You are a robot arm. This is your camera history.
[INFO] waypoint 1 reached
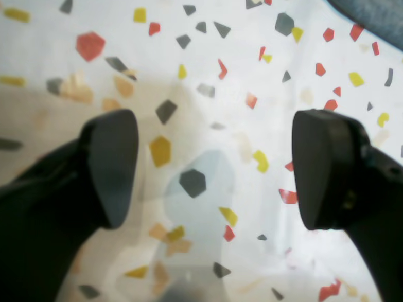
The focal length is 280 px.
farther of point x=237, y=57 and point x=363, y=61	Point x=363, y=61
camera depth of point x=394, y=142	18.4 centimeters
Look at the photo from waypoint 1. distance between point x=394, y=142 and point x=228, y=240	13.6 centimeters
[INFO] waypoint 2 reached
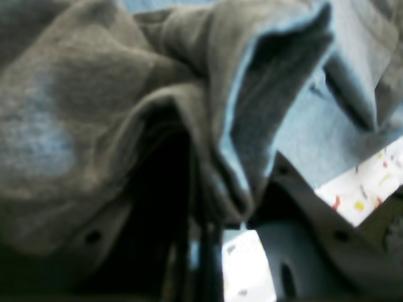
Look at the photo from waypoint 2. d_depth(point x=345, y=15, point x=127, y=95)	11.7 centimeters
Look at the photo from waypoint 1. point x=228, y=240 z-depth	14.8 centimeters
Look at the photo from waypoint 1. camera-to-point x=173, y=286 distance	13.7 centimeters
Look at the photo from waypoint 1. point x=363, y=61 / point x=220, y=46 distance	10.4 centimeters
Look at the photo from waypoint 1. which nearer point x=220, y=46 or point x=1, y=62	Point x=1, y=62
